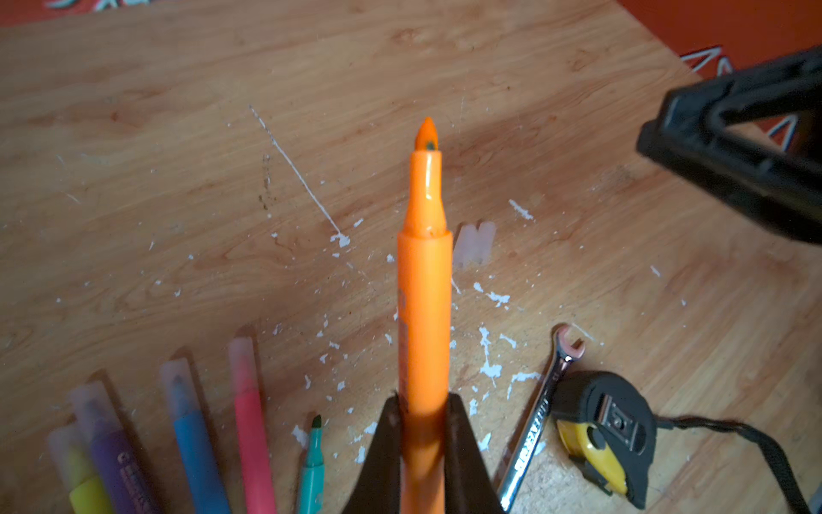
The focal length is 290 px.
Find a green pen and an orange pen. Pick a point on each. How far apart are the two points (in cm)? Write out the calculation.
Green pen: at (312, 475), depth ≈ 17.8 cm
Orange pen: at (424, 241), depth ≈ 7.2 cm
Difference in the image plane ≈ 14.9 cm
Depth difference = 17.8 - 7.2 = 10.6 cm
Distance = sqrt(difference in the image plane^2 + depth difference^2) = sqrt(14.9^2 + 10.6^2) = 18.3 cm
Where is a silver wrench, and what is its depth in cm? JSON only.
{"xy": [566, 352], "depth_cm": 23.3}
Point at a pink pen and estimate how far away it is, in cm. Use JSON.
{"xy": [258, 484], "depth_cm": 17.5}
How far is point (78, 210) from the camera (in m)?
0.236
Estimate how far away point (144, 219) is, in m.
0.240
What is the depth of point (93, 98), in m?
0.278
